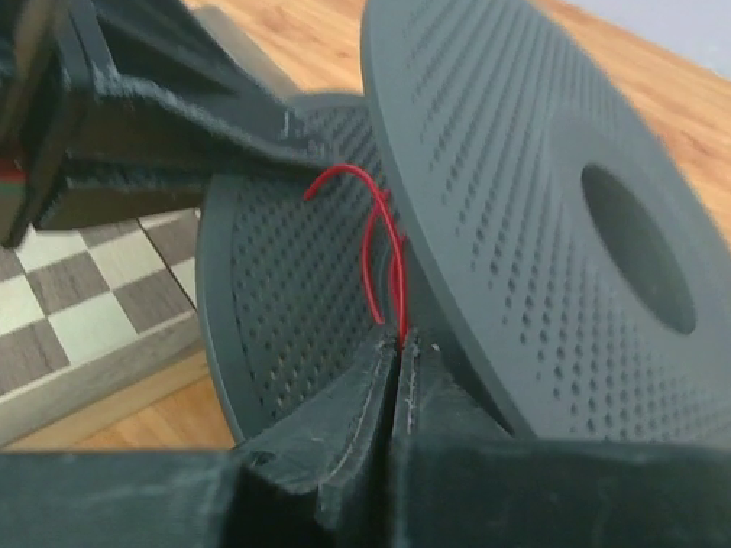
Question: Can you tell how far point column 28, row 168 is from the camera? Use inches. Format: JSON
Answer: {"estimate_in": 5.3}

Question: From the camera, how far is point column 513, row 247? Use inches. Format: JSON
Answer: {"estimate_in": 4.5}

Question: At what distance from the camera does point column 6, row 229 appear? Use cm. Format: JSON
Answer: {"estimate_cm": 14.8}

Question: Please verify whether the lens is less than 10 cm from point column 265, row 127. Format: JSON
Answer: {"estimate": false}

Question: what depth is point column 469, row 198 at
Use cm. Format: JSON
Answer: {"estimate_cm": 11.2}

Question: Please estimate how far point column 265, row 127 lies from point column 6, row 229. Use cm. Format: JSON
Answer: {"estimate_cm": 6.7}

